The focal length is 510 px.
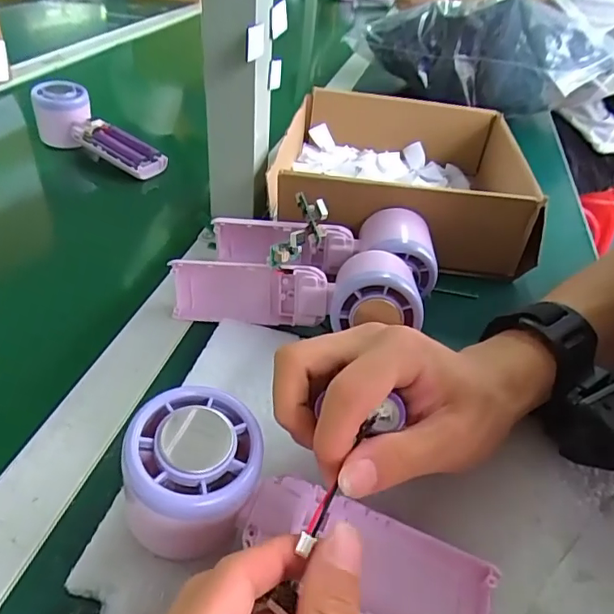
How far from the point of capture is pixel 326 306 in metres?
0.338

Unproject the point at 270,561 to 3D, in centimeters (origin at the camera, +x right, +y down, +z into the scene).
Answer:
(-1.2, 8.6, 17.5)

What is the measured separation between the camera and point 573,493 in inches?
10.70

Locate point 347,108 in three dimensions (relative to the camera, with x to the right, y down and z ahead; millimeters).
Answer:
(44, -213, 542)

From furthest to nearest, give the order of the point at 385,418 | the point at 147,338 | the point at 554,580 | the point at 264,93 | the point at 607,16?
the point at 607,16 > the point at 264,93 > the point at 147,338 > the point at 554,580 > the point at 385,418

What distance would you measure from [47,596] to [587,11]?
4.152 feet

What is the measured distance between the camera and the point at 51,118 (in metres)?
0.532

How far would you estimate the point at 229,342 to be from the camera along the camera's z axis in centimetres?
32.9

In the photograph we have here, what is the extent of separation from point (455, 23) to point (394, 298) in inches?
21.95

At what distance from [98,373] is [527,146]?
2.156 feet

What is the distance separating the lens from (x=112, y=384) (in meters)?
0.309

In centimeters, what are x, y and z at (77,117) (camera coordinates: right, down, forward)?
(-24.2, -19.9, 53.0)

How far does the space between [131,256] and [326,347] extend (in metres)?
1.221

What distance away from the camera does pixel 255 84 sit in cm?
37.4

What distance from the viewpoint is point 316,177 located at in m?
0.383

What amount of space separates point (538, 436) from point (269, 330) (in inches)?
6.83

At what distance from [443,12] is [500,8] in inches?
3.24

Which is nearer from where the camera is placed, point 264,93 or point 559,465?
point 559,465

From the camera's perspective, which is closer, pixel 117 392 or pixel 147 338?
pixel 117 392

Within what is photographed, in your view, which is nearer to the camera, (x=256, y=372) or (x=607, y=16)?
(x=256, y=372)

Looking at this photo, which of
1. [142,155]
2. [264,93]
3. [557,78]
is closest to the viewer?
[264,93]

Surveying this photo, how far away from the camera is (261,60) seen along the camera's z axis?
0.362 meters

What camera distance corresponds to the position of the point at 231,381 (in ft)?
1.010
